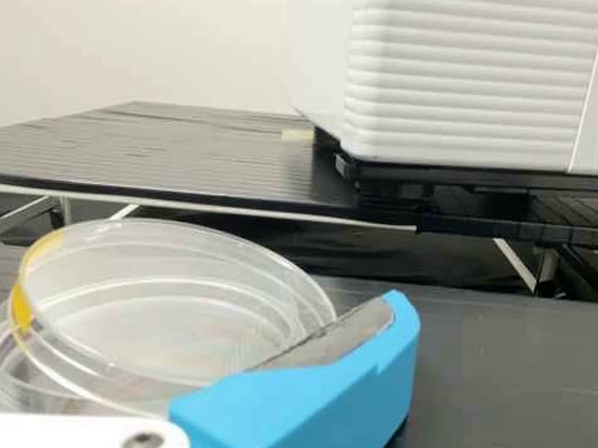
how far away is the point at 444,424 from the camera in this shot Its depth is about 0.151 metres.
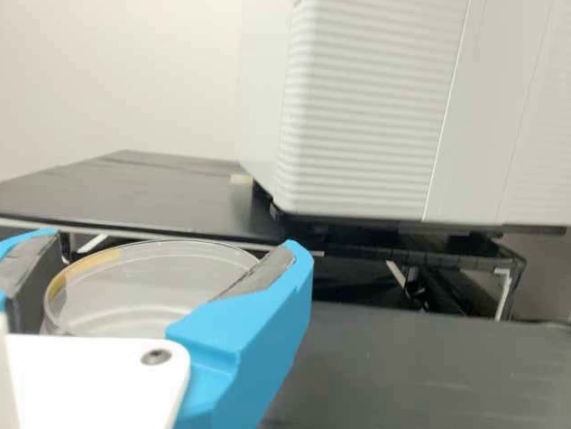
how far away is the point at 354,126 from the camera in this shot Its depth is about 0.309 metres.
